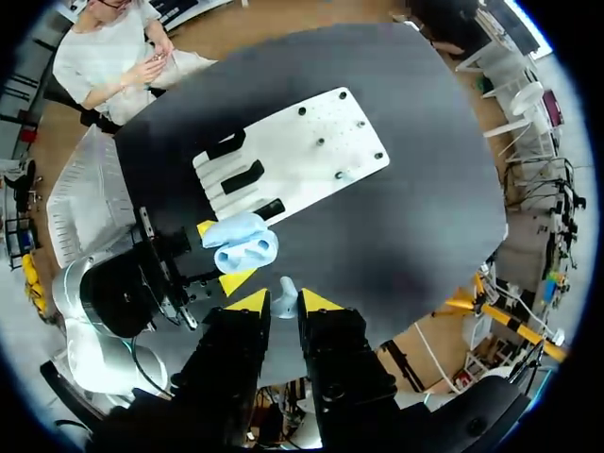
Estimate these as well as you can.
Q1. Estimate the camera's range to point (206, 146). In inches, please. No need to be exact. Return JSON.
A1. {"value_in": 12}

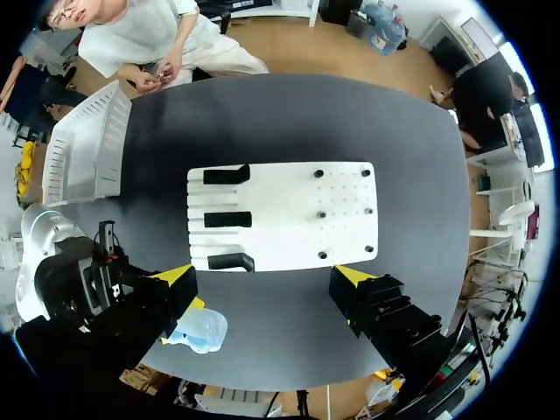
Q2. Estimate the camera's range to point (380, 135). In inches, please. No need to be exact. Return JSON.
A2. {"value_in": 11}

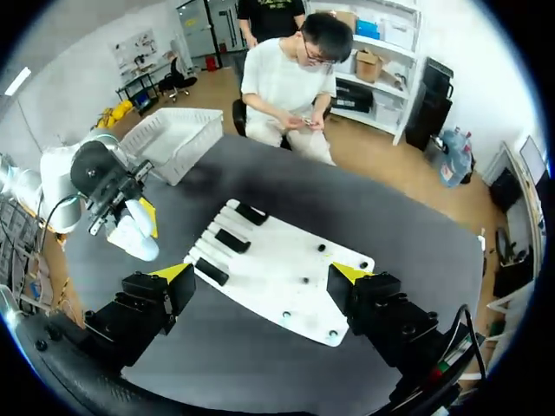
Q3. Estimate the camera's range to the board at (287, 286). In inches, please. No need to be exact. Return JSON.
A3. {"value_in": 10}

